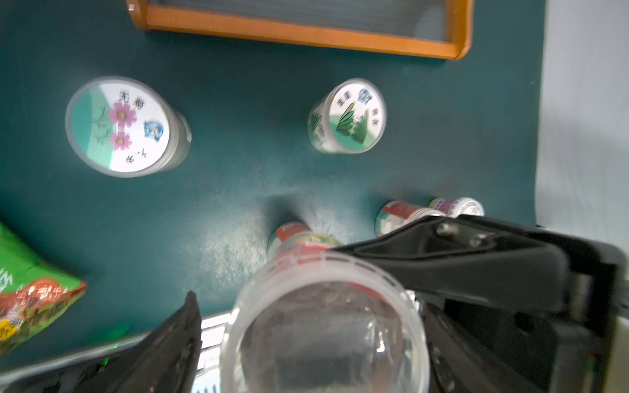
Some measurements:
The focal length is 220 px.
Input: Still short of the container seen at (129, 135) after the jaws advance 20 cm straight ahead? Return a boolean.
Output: false
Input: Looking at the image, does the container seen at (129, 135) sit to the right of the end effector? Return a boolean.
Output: false
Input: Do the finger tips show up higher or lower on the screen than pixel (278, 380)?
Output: higher
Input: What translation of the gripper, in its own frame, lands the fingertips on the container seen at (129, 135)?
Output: left: 16.7 cm, up: 3.8 cm and forward: 14.1 cm
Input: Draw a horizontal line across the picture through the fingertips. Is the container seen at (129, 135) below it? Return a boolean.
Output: false
